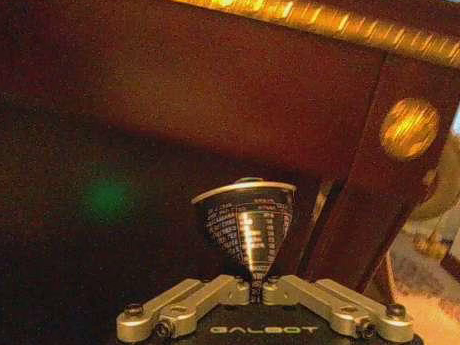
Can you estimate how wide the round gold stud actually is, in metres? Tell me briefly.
It's about 0.045 metres across.
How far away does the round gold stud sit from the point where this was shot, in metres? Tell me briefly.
The camera is 0.318 metres from the round gold stud.
